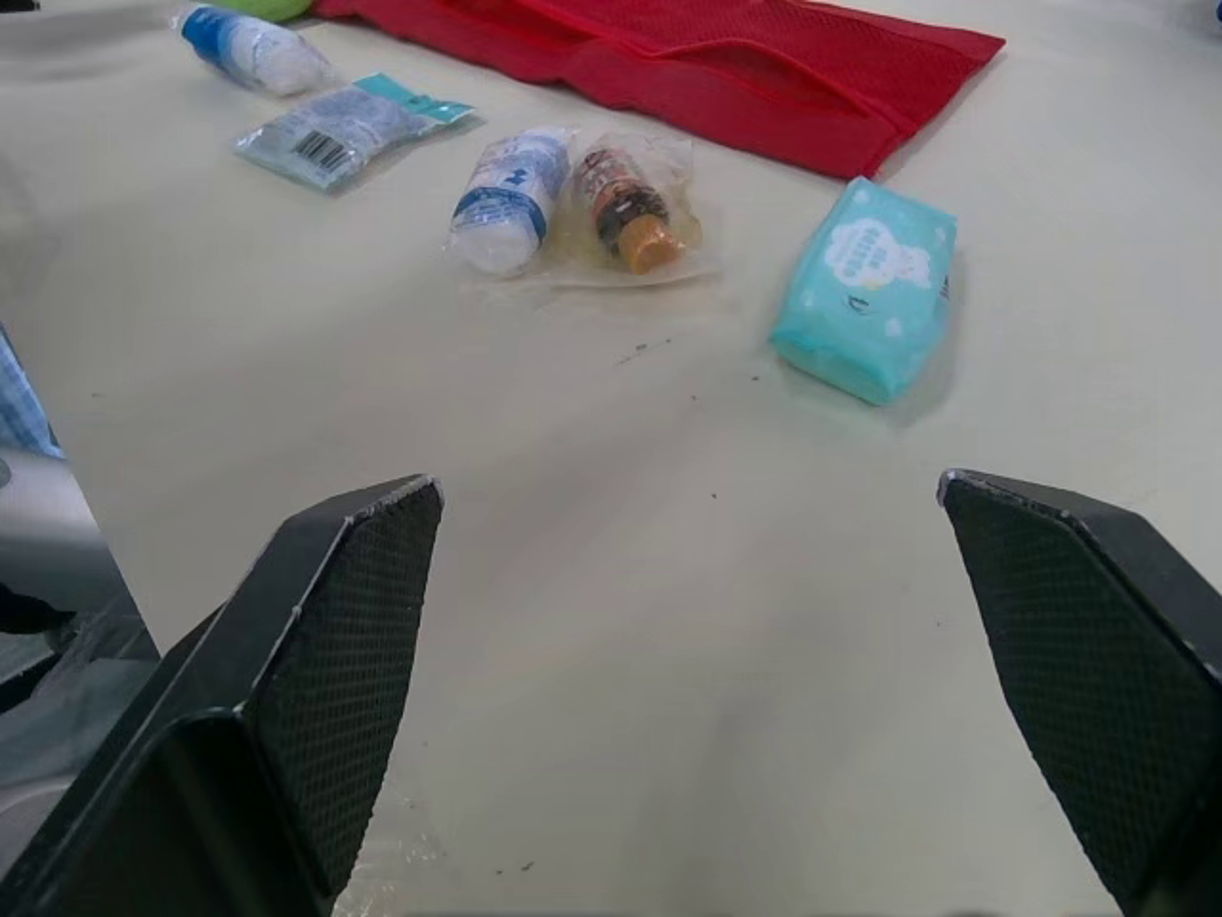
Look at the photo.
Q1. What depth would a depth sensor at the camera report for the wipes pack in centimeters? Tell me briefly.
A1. Relative to the camera, the wipes pack sits at a depth of 22 cm.

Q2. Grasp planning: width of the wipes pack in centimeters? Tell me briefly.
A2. The wipes pack is roughly 5 cm across.

